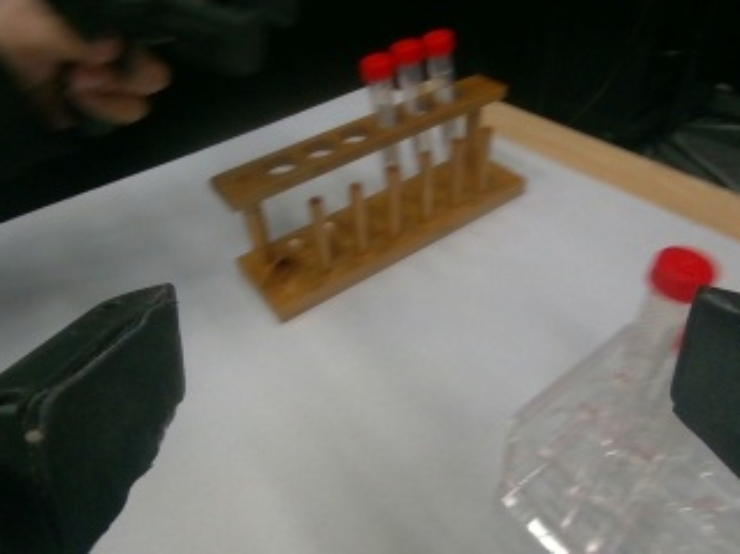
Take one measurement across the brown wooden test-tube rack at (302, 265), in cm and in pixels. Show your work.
Actual size ≈ 19.1 cm
Edge pixels: (254, 246), (489, 152)
Apparent size = √((489 - 254)² + (246 - 152)²) = 253 px
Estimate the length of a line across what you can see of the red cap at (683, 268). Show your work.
Actual size ≈ 2.0 cm
Edge pixels: (661, 291), (699, 253)
Apparent size = √((699 - 661)² + (291 - 253)²) = 54 px
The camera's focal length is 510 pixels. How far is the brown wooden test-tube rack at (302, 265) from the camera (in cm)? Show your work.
Distance = focal length · actual size / apparent size = 510 · 19.1 / 253 = 38.5 cm
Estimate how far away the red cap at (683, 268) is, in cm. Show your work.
Distance = focal length · actual size / apparent size = 510 · 2.0 / 54 = 18.9 cm
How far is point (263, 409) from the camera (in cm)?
29.3
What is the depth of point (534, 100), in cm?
146.6
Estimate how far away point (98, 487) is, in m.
0.065
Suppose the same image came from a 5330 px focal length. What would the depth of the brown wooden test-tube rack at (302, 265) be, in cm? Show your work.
Distance = focal length · actual size / apparent size = 5330 · 19.1 / 253 = 402.4 cm
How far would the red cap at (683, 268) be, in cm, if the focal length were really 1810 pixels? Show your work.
Distance = focal length · actual size / apparent size = 1810 · 2.0 / 54 = 67.0 cm
